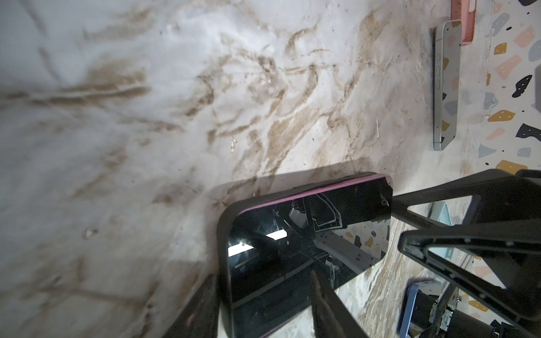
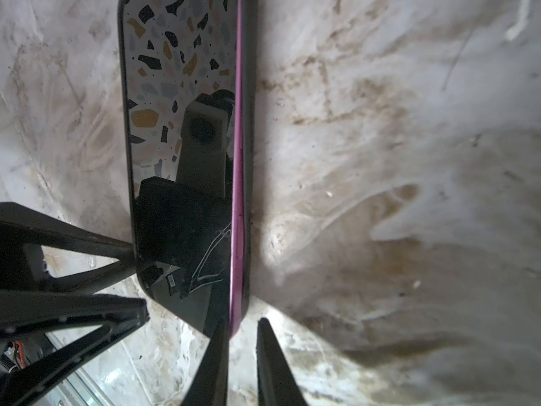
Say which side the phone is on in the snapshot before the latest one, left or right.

Right.

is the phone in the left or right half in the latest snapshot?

Left.

